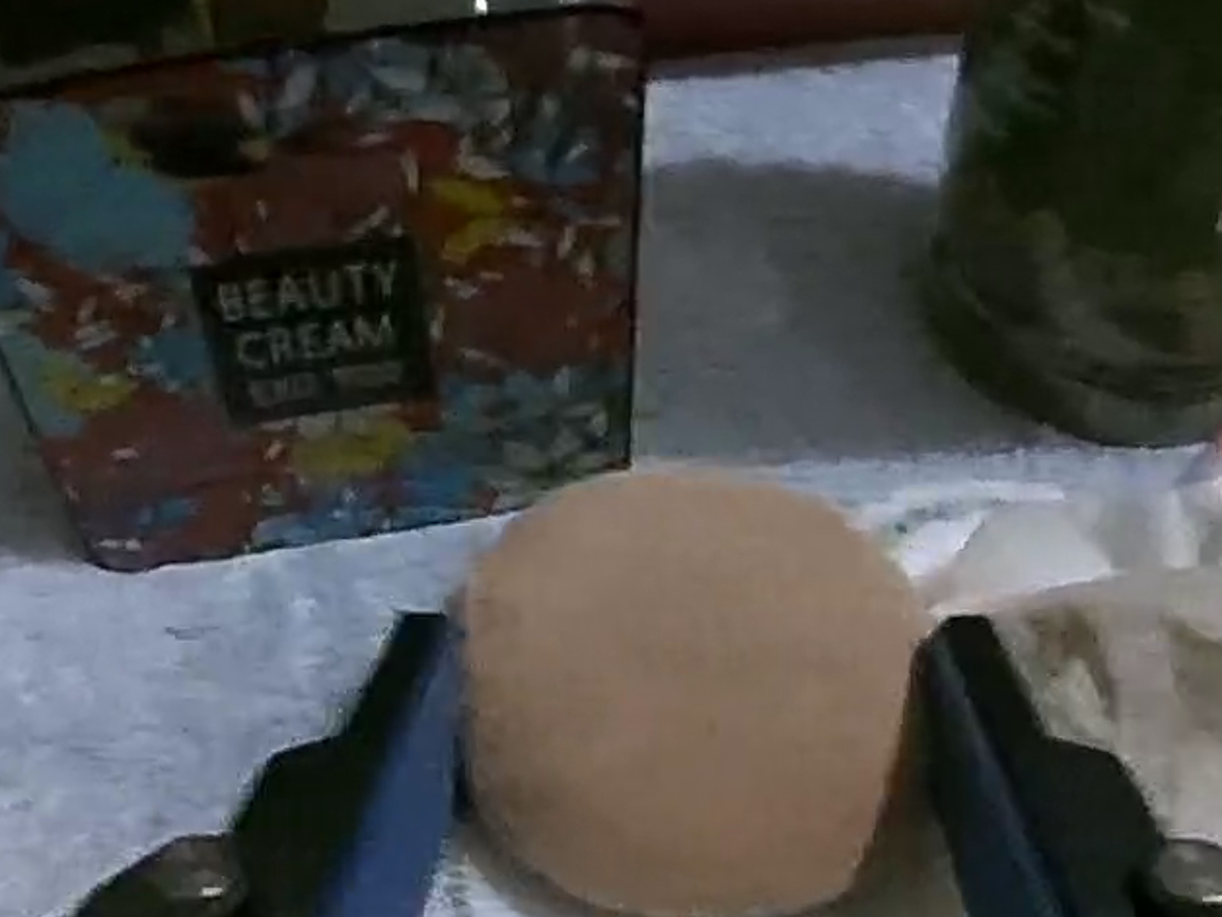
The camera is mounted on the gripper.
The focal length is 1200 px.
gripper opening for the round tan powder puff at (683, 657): 42 mm
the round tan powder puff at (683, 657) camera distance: 108 mm
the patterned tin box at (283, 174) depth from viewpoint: 103 mm
